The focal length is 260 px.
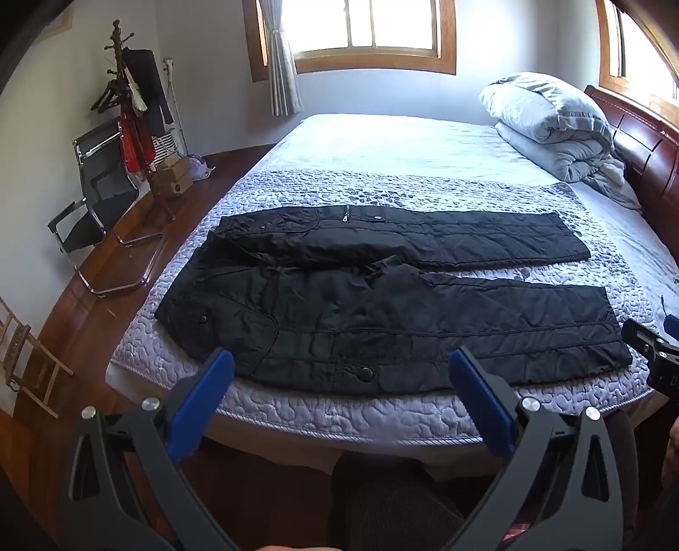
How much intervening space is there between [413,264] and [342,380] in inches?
9.53

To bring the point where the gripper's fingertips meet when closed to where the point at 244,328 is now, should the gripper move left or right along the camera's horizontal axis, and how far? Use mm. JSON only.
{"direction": "left", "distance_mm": 152}

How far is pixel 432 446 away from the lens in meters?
0.27

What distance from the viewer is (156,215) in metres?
1.90

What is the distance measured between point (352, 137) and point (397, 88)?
117.5 centimetres

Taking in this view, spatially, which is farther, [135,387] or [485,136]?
[485,136]

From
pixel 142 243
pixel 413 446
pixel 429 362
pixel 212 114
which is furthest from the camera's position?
pixel 212 114

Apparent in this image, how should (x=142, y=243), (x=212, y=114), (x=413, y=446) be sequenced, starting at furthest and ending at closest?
(x=212, y=114)
(x=142, y=243)
(x=413, y=446)

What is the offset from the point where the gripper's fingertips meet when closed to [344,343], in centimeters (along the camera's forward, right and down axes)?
(22.7, 0.3, 5.5)

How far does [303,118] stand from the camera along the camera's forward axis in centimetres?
204.4

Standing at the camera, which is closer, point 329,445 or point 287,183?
point 329,445

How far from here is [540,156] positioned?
36.27 inches

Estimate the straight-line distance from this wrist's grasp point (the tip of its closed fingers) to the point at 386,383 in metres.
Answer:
0.22

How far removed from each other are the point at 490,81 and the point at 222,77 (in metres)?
2.43

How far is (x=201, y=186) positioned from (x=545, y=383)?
279.2cm

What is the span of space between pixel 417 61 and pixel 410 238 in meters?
2.10

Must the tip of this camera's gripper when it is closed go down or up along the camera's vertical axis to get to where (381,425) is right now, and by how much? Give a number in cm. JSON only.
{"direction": "down", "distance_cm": 15.0}

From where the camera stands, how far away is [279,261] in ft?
1.52

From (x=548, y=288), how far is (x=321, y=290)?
17.34 inches

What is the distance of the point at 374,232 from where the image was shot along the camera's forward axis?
19.66 inches

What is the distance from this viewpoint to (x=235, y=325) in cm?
38.2

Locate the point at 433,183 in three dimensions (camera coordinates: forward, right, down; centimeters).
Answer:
(78.2, 30.0, -31.4)

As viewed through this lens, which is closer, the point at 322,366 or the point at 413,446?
the point at 413,446

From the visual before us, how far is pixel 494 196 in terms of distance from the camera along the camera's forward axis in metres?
0.72

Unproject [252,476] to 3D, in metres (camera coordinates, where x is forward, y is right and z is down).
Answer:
(0.640, -0.298, 0.653)

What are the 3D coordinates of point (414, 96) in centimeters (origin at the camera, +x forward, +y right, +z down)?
(177.6, 61.9, -157.6)

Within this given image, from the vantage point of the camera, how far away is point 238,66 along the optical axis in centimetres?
165.2
